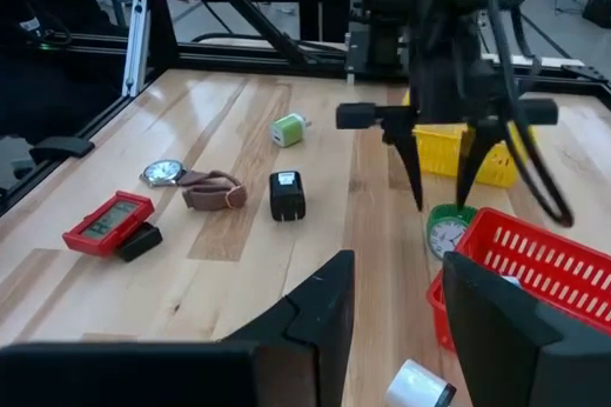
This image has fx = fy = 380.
Question: Hand placement for shoving the watch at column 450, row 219 away from the gripper: left or right side of it, from the camera's view?
Answer: left

Question: Measuring sideways from the watch, which edge of the frame, right or left, could a ruler reach only in the longest distance?
Answer: left

